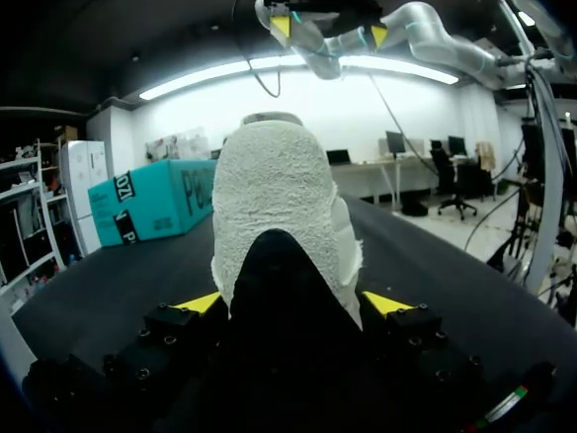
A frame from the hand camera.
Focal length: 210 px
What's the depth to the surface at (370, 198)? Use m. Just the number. 3.46
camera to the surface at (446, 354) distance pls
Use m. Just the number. 0.04
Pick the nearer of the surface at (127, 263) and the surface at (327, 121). surface at (127, 263)
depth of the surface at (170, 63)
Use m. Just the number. 2.20
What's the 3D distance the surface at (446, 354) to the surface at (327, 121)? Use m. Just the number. 3.37
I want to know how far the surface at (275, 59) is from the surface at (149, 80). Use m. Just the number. 2.01
